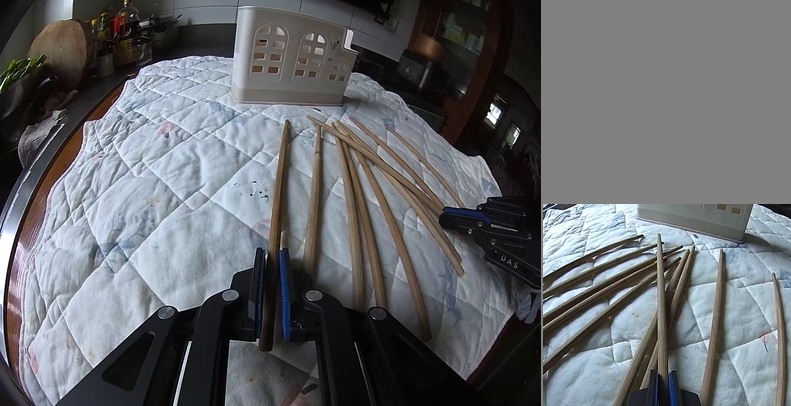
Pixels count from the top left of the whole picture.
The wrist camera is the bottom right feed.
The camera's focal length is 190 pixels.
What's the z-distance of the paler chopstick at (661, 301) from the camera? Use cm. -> About 16.9 cm.
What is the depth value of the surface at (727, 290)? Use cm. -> I'd say 20.0 cm.
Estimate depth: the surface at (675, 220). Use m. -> About 0.293 m from the camera.
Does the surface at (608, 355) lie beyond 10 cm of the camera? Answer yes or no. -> Yes
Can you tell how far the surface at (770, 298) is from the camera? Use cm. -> Close to 20.0 cm.
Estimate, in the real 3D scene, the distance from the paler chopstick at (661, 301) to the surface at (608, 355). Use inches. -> Around 2.5 in.
